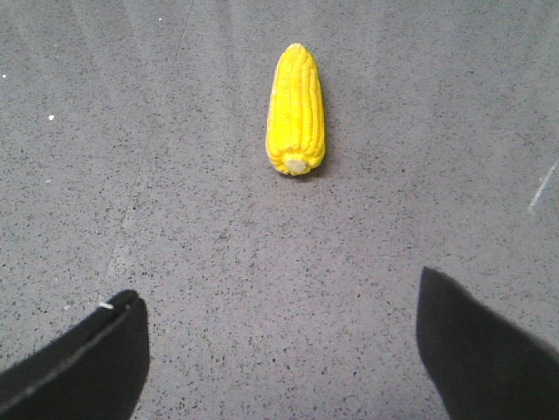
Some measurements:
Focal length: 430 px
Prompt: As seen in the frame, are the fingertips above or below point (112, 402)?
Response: above

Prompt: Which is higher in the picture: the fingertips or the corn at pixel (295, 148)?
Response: the corn at pixel (295, 148)

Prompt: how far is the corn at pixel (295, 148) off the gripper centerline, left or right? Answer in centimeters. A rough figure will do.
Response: right: 1 centimeter

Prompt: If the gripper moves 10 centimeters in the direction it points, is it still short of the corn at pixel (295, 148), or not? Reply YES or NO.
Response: YES

